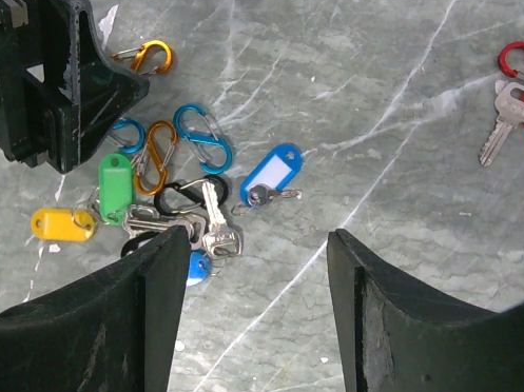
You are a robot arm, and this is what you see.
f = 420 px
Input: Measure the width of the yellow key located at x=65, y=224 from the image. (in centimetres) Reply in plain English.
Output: Looks like 2.2 centimeters.
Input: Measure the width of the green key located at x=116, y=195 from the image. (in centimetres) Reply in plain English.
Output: Looks like 2.2 centimeters.
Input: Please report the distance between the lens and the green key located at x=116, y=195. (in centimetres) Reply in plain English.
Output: 28.1 centimeters.
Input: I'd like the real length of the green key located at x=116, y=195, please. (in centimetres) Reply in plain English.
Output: Estimated 4.7 centimeters.
